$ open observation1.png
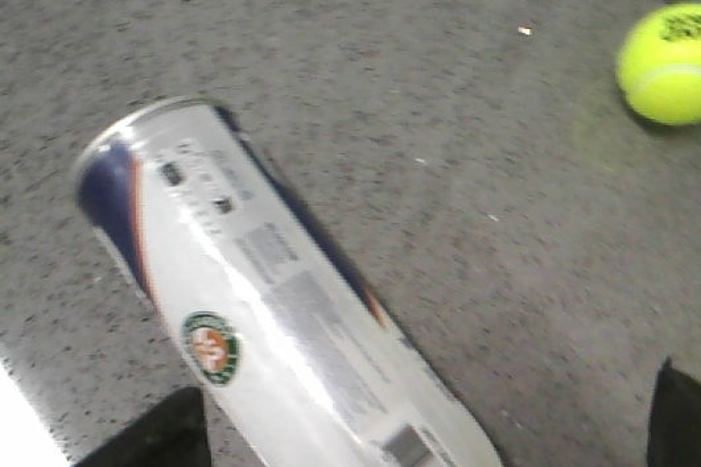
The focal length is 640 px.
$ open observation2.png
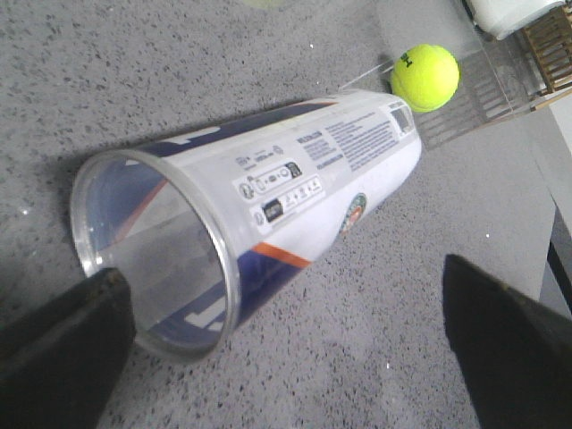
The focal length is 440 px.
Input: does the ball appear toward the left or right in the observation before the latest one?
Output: right
